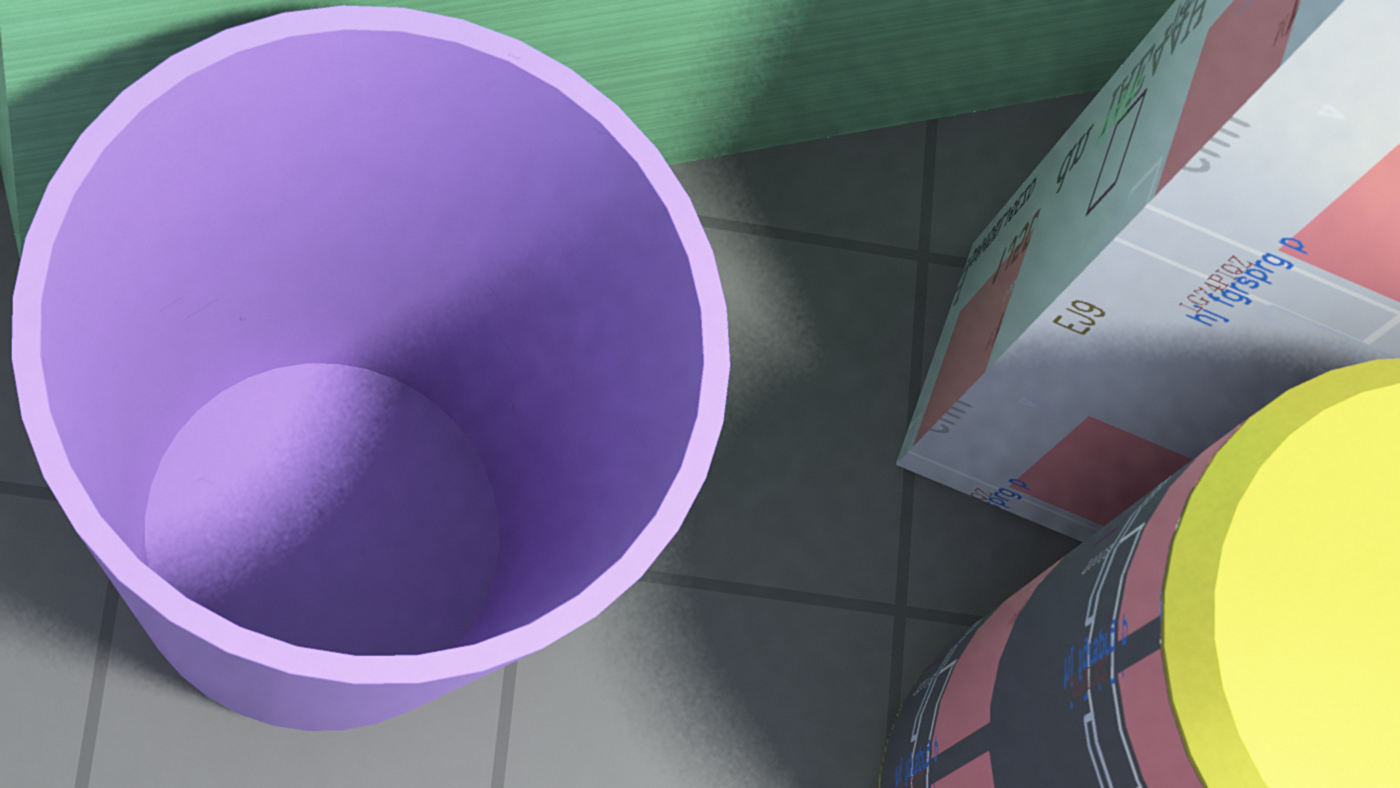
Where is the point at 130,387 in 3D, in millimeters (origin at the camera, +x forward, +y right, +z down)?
(353, -74, -1)

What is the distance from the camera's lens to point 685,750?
0.390 metres

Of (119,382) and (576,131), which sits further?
(119,382)

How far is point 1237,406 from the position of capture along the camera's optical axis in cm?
34.9

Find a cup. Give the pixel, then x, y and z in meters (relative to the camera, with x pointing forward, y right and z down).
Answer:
(367,357), at (0.390, -0.048, -0.005)

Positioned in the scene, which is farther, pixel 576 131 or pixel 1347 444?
pixel 576 131

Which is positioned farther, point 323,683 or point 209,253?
point 209,253

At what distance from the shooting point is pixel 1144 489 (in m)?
0.384

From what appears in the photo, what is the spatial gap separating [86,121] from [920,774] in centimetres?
14.0

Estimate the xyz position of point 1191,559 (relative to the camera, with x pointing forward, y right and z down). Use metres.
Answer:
(0.284, 0.051, 0.017)

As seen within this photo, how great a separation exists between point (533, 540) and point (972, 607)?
73mm

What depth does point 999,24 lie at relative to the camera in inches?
15.59

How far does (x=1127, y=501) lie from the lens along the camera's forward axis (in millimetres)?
390

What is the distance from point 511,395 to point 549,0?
58 mm

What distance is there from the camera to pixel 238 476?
38.5 cm

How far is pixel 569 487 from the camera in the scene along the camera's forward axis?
35.7cm

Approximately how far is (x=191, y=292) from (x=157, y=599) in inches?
2.91

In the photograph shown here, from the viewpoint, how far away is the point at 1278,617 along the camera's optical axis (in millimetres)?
281
